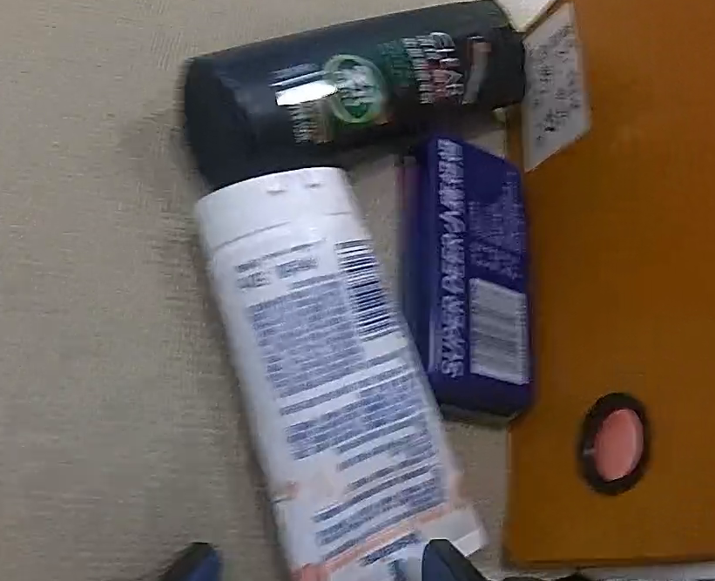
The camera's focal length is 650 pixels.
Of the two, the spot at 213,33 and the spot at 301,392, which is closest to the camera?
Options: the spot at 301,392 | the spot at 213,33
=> the spot at 301,392
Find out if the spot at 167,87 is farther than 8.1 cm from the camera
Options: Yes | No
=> Yes
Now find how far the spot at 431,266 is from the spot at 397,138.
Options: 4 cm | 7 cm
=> 4 cm
